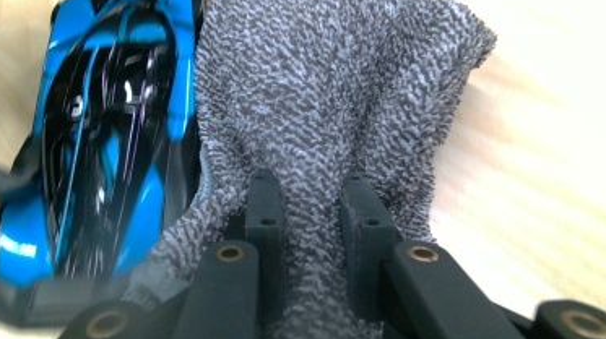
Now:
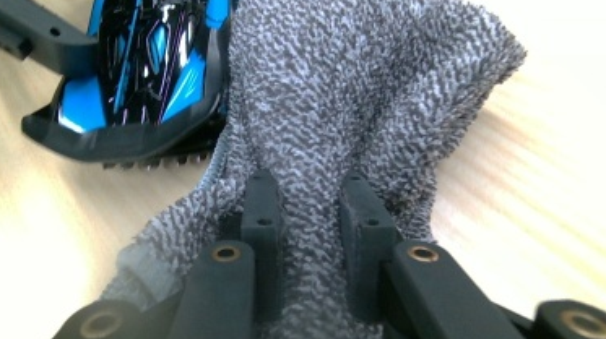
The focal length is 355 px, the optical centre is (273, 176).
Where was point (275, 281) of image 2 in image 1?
on the gripper
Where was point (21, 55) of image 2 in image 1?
out of view
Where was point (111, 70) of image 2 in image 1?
[56, 190]
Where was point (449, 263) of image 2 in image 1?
on the gripper
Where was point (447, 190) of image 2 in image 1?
hidden
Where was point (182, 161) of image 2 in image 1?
hidden
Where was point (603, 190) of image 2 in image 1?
out of view
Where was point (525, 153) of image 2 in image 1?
[540, 278]
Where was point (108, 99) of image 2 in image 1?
[53, 230]
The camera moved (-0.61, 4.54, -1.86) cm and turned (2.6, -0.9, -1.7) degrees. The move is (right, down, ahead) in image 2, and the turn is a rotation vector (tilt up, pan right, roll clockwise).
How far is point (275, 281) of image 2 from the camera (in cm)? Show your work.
Same point in image 1: it moves with the camera, so can't triangulate
Depth ≈ 6.5 cm
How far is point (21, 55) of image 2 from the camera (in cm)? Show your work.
Same point in image 1: out of view, so can't triangulate
Depth ≈ 11.1 cm
